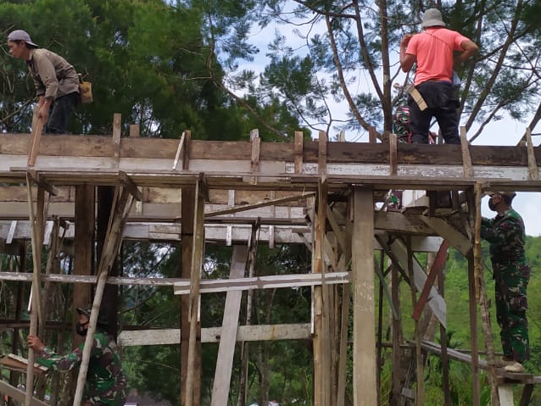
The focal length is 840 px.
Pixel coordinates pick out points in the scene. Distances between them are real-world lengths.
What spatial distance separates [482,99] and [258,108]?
10.5 feet

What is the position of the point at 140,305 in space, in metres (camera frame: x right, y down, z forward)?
(-2.22, 1.74, 14.48)

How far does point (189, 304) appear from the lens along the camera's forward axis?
740 centimetres

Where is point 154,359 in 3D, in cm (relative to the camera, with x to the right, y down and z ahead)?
(-205, 276, 1509)

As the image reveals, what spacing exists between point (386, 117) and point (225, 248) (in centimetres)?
412

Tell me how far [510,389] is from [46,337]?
23.2 feet

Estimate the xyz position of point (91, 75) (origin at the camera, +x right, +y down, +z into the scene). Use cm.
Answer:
(-282, -200, 1307)

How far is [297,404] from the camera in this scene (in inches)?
538

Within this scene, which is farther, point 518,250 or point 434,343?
point 434,343

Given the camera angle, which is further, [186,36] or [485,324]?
[186,36]

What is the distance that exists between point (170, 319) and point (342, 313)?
7401mm

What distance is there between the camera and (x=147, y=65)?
12.9 m

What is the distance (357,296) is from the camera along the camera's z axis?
7006 millimetres

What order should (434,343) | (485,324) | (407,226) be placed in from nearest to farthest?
(485,324)
(407,226)
(434,343)

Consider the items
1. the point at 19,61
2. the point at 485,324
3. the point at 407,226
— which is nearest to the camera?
the point at 485,324

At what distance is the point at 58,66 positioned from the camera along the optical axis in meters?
8.24

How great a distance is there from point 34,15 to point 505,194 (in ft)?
25.8

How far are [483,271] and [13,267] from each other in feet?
28.9

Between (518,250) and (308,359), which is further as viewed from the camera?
(308,359)

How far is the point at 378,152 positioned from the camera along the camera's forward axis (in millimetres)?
7110

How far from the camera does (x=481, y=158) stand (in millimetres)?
7186

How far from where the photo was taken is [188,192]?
795 cm

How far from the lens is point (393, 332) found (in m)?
10.1
